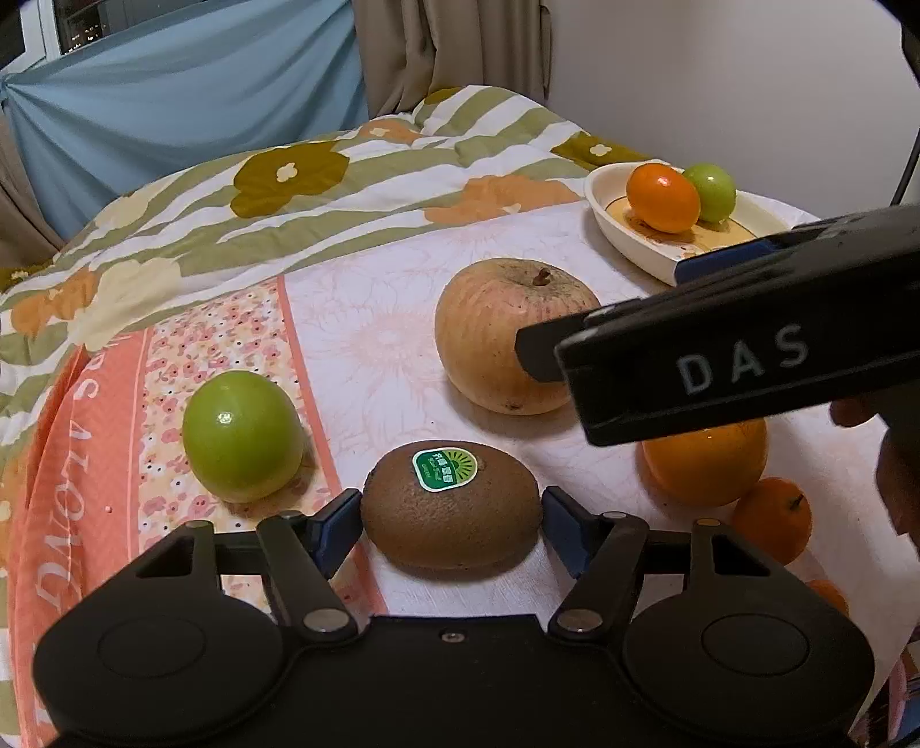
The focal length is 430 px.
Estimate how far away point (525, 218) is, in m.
0.315
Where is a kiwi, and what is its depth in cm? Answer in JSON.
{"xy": [452, 507], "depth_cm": 12.7}
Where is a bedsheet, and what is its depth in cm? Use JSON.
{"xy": [374, 346], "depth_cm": 23.1}
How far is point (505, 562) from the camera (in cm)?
15.6
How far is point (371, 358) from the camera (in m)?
0.225
